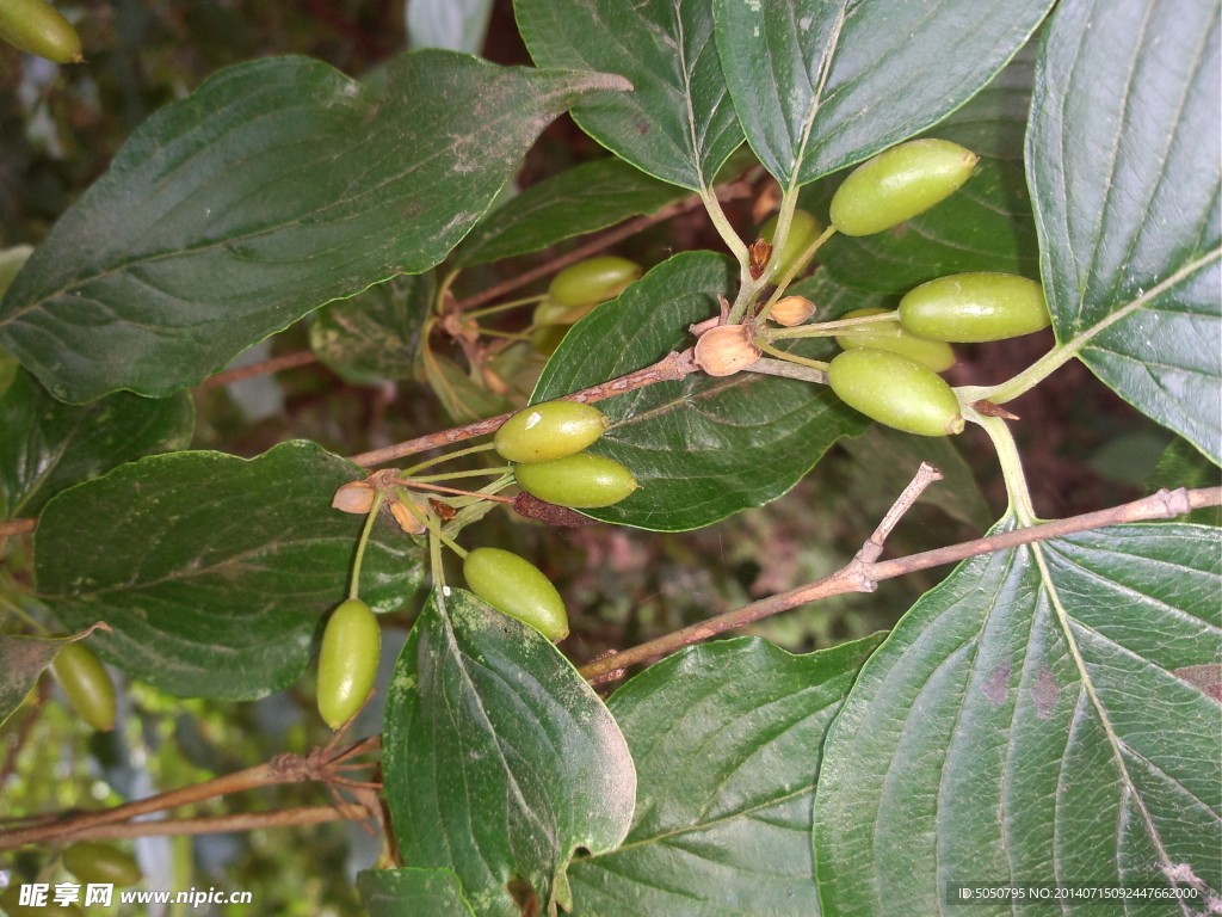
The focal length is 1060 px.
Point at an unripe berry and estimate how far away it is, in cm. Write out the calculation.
Pixel: (900, 185)
Endpoints: (831, 219), (970, 151)
Size in pixels = sqrt((970 - 831)^2 + (219 - 151)^2) = 155 px
True size ≈ 1.5 cm
Depth = focal length * true size / size in pixels = 1060 * 1.5 / 155 = 10.3 cm
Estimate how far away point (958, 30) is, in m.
0.103
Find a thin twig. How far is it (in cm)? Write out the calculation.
Pixel: (493, 424)
Endpoints: (351, 461), (693, 363)
Size in pixels = sqrt((693 - 351)^2 + (461 - 363)^2) = 356 px
True size ≈ 4.0 cm
Depth = focal length * true size / size in pixels = 1060 * 4.0 / 356 = 11.9 cm
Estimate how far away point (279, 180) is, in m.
0.125
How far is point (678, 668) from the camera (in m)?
0.127
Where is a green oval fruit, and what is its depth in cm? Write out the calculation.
Pixel: (975, 307)
Endpoints: (900, 311), (1048, 305)
Size in pixels = sqrt((1048 - 900)^2 + (311 - 305)^2) = 148 px
True size ≈ 1.5 cm
Depth = focal length * true size / size in pixels = 1060 * 1.5 / 148 = 10.7 cm
